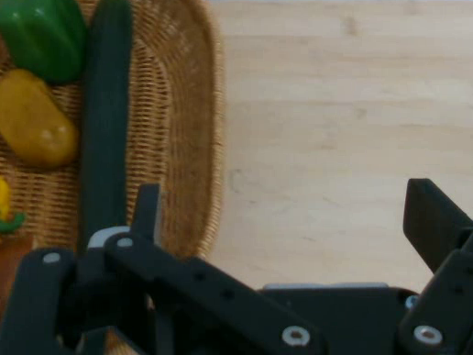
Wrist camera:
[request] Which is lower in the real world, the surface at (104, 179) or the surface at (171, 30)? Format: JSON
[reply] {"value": "surface at (171, 30)"}
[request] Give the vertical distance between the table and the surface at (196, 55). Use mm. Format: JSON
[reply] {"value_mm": 38}
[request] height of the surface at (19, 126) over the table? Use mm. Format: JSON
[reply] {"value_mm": 52}
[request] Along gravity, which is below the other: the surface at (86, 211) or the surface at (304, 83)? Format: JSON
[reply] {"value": "surface at (304, 83)"}
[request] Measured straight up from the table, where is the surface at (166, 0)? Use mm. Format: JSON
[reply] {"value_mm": 47}
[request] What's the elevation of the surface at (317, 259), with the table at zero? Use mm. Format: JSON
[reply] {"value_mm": 0}
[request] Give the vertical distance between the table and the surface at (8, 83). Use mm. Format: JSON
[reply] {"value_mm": 55}
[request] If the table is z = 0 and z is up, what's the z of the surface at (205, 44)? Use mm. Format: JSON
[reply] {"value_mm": 60}
